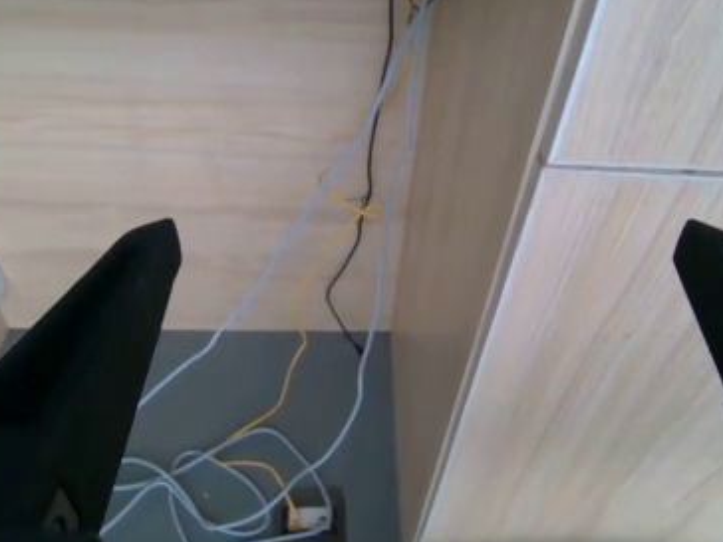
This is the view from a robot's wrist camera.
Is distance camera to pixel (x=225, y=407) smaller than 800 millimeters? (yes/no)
No
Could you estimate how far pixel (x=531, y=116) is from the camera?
414 millimeters
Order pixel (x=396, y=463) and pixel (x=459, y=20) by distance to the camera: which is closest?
Pixel (x=459, y=20)
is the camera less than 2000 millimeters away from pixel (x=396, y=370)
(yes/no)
Yes
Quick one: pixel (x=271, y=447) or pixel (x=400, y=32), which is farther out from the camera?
Pixel (x=271, y=447)
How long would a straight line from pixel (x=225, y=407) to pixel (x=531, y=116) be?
917 millimeters
